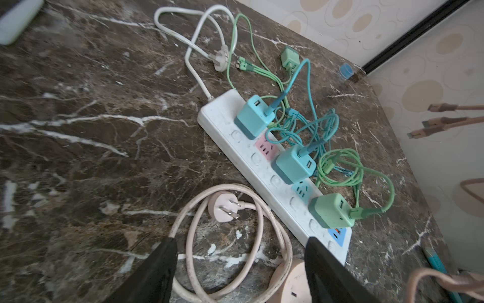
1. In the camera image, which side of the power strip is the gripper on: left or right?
Left
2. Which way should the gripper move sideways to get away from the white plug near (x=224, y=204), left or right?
Right
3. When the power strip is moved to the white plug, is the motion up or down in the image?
Down
